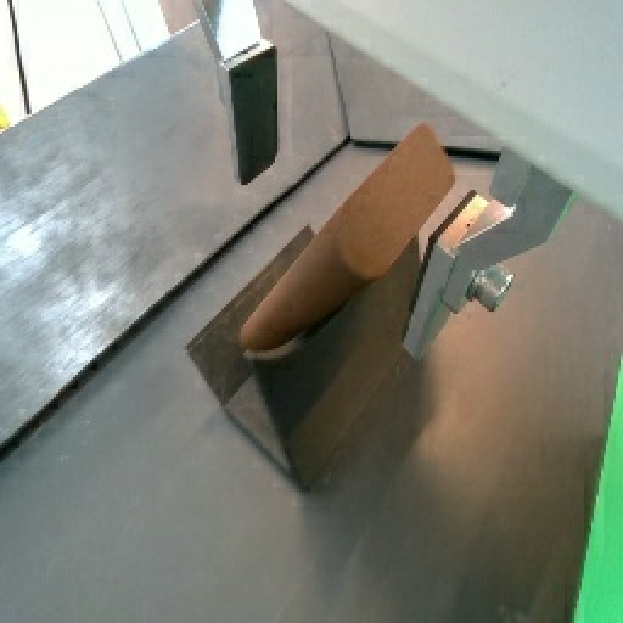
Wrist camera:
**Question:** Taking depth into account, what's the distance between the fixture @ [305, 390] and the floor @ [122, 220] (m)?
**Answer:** roughly 0.276 meters

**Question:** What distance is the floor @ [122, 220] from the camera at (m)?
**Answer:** roughly 0.372 meters

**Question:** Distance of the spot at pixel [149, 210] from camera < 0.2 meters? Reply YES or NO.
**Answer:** NO

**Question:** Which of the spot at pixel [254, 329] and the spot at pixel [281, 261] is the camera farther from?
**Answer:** the spot at pixel [281, 261]

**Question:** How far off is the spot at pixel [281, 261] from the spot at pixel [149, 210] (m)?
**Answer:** roughly 0.175 meters

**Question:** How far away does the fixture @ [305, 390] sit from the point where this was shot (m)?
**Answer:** roughly 0.185 meters

